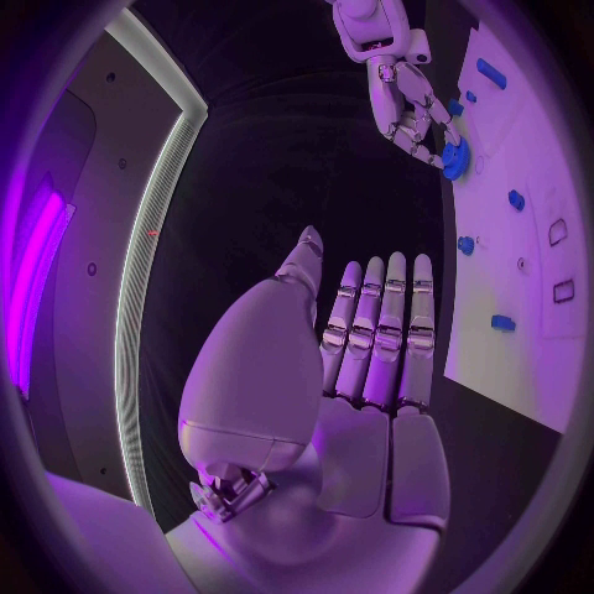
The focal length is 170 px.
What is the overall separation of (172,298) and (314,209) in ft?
2.681

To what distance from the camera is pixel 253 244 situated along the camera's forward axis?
0.665 m

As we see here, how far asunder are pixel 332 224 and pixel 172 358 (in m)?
0.928

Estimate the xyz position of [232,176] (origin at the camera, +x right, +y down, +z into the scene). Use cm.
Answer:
(-36.0, -51.6, 75.9)

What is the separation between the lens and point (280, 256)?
2.048 feet

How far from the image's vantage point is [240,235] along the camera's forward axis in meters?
0.689

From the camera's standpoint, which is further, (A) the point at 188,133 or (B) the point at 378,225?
(A) the point at 188,133

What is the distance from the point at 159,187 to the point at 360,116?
51.19 inches

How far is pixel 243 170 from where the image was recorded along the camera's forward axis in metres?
0.743

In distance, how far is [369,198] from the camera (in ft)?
1.830

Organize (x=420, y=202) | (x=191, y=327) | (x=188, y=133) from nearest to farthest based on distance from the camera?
(x=420, y=202) → (x=191, y=327) → (x=188, y=133)

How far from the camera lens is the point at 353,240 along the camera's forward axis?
0.558 m

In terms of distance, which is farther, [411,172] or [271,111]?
[271,111]

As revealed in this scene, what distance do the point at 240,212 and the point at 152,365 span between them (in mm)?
901

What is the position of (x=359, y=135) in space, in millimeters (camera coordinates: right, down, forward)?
(266, -593, 603)

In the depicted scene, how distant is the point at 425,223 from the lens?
0.490 meters

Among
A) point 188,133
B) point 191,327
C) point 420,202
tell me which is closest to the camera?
point 420,202

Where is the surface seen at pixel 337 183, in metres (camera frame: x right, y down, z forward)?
(0.143, -0.363, 0.599)

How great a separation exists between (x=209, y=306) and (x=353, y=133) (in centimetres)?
90.8

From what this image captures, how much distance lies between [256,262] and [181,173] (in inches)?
38.17

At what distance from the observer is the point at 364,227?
1.810 feet

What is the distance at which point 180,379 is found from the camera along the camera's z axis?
0.694m

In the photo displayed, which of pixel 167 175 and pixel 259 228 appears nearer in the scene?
pixel 259 228
